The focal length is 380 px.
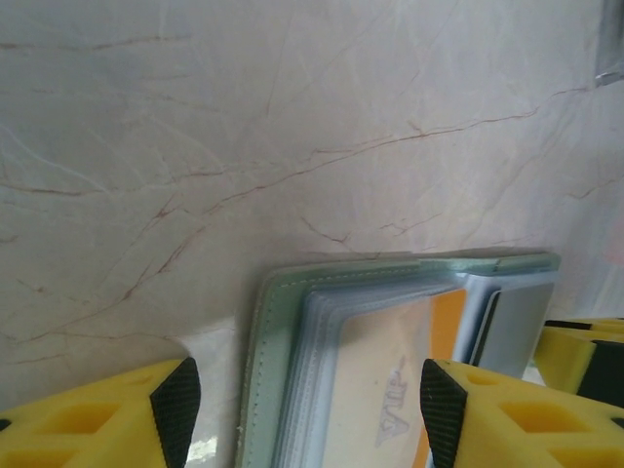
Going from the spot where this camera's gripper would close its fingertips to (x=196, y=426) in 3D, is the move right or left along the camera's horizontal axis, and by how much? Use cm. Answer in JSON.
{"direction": "left", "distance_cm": 2.9}

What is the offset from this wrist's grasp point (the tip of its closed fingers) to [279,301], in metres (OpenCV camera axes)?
(-0.008, -0.018, 0.006)

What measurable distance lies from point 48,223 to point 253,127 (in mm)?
44

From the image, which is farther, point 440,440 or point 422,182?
point 422,182

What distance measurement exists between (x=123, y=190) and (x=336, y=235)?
0.055m

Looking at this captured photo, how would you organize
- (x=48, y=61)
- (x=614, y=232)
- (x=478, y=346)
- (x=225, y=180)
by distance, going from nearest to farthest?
(x=48, y=61) → (x=225, y=180) → (x=478, y=346) → (x=614, y=232)

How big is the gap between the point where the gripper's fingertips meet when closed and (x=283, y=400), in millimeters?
21

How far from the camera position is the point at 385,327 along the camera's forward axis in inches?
4.45

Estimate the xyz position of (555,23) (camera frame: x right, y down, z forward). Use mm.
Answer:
(87, -74, 132)

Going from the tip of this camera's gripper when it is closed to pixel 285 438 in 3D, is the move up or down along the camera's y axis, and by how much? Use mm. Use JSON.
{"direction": "down", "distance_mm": 24}

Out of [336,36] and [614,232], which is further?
[614,232]

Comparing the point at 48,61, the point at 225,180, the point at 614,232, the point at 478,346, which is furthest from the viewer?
the point at 614,232

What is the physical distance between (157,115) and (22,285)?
0.040 meters

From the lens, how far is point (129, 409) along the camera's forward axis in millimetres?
65

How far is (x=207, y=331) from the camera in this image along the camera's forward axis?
92 mm

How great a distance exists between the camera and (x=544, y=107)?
0.144 m

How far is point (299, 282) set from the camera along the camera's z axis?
10.1 cm

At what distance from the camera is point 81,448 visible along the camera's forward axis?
0.182 feet

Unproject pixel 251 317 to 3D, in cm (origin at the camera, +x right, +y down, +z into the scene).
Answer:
(-1.4, 2.1, 9.8)

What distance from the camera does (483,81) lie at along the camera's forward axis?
0.395ft

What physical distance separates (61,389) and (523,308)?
0.529 ft

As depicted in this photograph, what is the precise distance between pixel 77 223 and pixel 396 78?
0.083 m

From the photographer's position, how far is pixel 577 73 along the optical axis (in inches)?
5.87

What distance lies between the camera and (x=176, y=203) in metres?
0.080

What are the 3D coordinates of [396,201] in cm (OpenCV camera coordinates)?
(2.7, -1.0, 11.5)

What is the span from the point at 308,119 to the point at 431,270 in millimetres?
72

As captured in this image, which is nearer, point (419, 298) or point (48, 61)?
point (48, 61)
